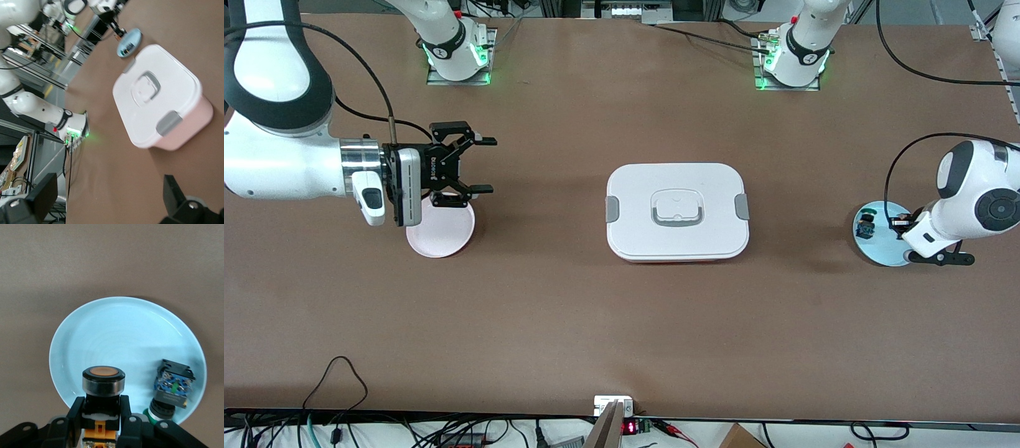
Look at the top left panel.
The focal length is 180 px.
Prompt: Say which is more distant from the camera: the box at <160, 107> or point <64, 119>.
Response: point <64, 119>

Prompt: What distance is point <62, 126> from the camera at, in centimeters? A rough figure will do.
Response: 103

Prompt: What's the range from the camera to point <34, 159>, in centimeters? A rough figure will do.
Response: 170

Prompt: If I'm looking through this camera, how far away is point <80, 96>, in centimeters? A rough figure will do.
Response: 132

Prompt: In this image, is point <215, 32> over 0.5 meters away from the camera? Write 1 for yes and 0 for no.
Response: 1

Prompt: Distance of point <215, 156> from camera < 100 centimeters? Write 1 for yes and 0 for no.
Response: 1

